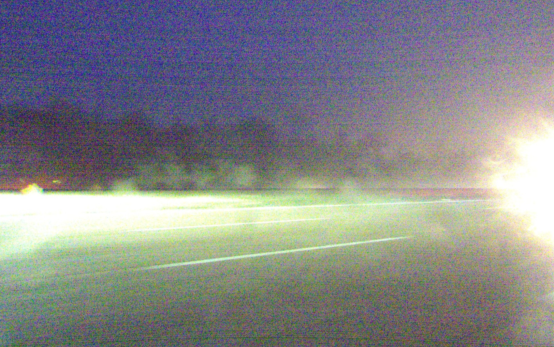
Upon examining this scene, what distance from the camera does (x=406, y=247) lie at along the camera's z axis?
22.8ft

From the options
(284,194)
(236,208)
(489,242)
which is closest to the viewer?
(489,242)

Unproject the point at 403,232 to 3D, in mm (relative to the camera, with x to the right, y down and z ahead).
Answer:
(3386, 1526, 8650)

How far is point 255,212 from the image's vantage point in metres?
12.2

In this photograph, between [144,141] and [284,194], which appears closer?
[284,194]

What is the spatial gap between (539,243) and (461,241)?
1749 millimetres

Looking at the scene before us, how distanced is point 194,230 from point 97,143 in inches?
1342

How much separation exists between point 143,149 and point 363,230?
36.5 metres

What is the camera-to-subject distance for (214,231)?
8247 millimetres

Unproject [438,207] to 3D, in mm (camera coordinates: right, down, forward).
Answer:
(7963, 1615, 15950)

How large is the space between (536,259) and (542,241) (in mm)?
2191

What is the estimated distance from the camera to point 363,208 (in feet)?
49.3

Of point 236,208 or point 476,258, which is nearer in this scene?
point 476,258

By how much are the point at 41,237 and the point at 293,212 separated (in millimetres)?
8082

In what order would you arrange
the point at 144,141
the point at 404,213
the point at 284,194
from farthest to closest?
the point at 144,141
the point at 284,194
the point at 404,213

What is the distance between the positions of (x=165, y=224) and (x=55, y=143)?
57.9ft

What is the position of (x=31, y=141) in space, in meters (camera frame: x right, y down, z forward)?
(-16.30, -2.04, 21.04)

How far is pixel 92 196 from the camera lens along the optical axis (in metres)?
12.1

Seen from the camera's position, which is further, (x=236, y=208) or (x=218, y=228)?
(x=236, y=208)

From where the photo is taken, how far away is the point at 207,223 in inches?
372

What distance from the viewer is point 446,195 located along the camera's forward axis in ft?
79.0

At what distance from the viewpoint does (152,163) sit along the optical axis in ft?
129

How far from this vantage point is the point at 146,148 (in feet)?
131
